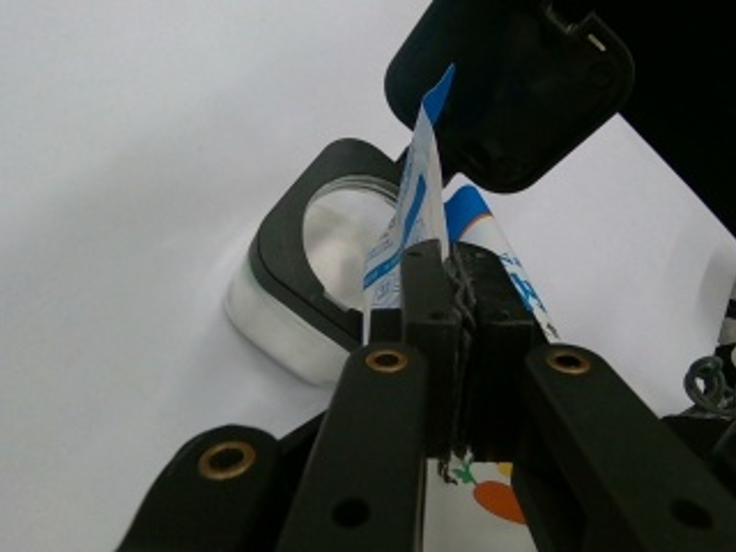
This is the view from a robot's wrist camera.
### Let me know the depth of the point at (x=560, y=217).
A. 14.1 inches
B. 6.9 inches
A

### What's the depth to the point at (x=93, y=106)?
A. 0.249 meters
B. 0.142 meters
A

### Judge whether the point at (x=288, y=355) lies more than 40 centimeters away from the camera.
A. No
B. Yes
A

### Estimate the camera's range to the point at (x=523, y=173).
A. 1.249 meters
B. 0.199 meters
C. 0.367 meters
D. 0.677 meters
B

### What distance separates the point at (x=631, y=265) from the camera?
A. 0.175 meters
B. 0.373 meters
B

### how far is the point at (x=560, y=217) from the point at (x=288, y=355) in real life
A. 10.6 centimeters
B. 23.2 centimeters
B

